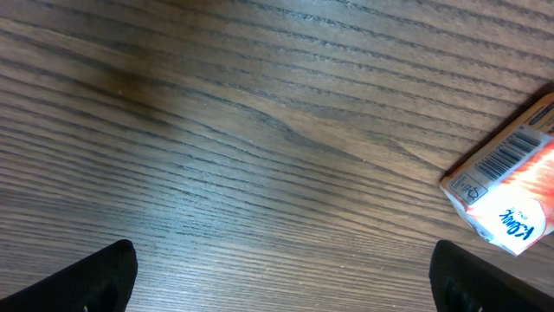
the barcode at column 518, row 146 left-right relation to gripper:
right
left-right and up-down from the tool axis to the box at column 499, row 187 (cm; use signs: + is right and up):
(10.5, 0.1)
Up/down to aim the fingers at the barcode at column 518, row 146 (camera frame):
up
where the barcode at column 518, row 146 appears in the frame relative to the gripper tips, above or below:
above
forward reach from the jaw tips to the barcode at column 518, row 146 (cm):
5.2
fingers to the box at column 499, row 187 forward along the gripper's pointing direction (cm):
4.1
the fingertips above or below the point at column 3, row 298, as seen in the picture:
above
